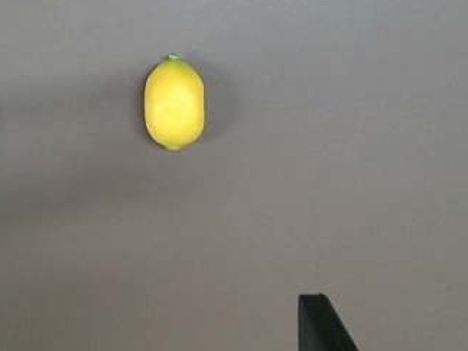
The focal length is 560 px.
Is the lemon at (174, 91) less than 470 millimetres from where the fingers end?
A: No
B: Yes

B

